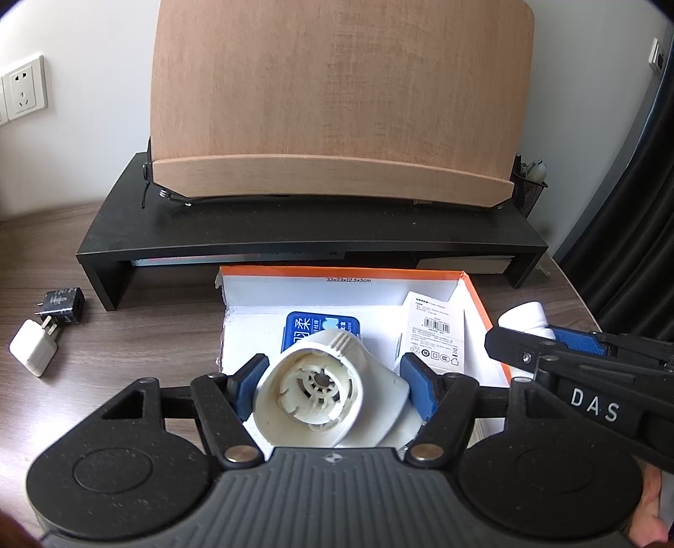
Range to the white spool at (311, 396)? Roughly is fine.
118 millimeters
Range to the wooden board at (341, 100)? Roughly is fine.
241 millimeters
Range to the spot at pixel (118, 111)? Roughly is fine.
283 millimeters
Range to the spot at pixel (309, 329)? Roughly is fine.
233 millimeters
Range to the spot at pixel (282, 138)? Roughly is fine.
249 millimeters
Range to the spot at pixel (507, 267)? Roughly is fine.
369 millimeters
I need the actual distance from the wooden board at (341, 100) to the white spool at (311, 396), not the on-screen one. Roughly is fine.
241 millimeters
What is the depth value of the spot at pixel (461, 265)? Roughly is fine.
344 millimeters
